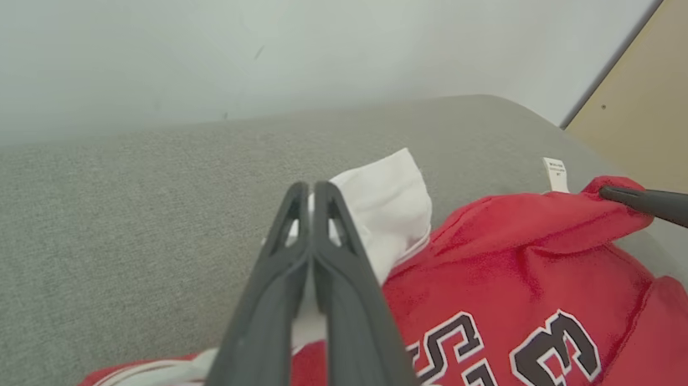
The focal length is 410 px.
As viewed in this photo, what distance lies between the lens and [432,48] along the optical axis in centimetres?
70.2

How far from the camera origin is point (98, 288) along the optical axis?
185 millimetres

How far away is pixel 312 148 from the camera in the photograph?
1.117ft

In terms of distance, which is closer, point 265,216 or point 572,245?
point 265,216

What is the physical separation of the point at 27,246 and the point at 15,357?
0.06 meters

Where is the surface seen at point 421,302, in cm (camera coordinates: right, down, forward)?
(4.2, 6.1, 24.2)

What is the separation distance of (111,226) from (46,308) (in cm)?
5.4

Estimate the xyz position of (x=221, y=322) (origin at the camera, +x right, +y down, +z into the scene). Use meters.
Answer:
(-0.059, 0.061, 0.195)

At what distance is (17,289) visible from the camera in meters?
0.17

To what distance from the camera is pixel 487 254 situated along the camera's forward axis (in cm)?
29.3

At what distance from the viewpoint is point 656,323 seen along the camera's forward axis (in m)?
0.30

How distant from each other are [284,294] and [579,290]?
0.953 ft

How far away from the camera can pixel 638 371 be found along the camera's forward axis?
259mm

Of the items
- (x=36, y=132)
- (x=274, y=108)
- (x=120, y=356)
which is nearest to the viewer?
(x=120, y=356)

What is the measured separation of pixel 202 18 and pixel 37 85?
0.17m

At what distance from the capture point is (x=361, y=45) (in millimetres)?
587

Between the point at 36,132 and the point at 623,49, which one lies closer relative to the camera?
the point at 36,132

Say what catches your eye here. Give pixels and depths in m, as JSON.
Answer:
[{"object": "garment", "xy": [523, 256], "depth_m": 0.307}]
